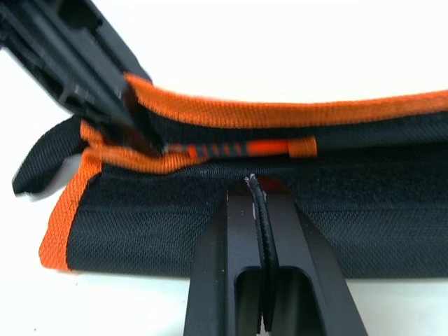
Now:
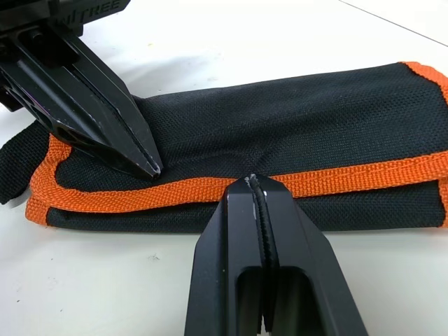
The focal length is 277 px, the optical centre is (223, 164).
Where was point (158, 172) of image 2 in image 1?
moved
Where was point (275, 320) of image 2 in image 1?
on the gripper
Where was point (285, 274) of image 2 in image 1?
on the gripper
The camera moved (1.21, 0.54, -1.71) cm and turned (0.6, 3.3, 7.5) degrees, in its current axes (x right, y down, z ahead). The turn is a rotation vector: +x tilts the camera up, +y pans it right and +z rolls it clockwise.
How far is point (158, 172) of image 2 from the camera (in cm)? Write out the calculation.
Match in image 1: it moved, so can't triangulate
Depth ~ 10.7 cm
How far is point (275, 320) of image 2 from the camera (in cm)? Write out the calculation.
Match in image 1: it moves with the camera, so can't triangulate
Depth ~ 6.4 cm
